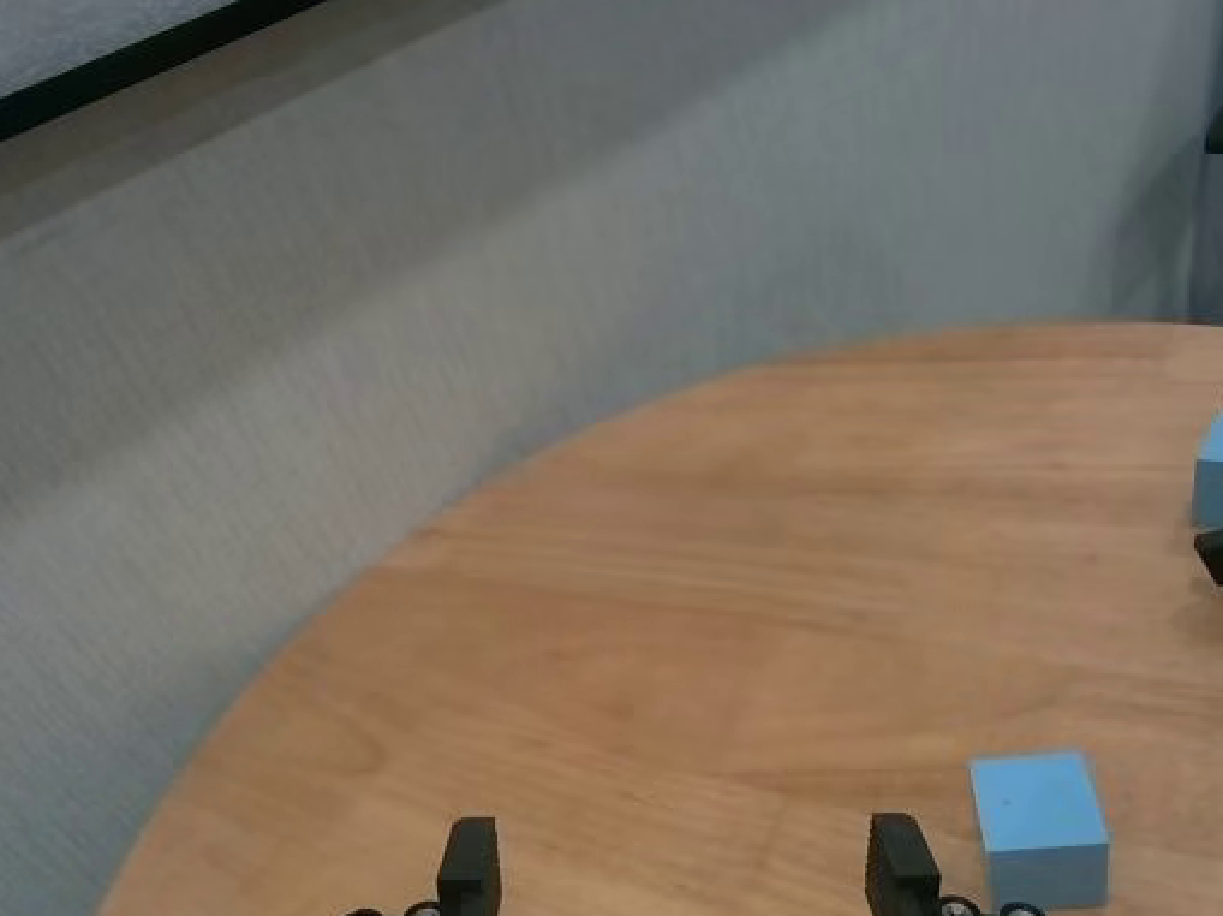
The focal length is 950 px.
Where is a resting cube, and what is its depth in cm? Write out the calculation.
Pixel: (1036, 806)
Endpoints: (1035, 753), (1048, 906)
Size in the image = √((1048 - 1035)² + (906 - 753)²) = 154 px
Actual size ≈ 4.1 cm
Depth = focal length × actual size / size in the image = 950 × 4.1 / 154 = 25.3 cm
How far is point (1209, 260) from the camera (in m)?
1.238
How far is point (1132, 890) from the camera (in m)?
0.254
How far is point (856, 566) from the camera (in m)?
0.387
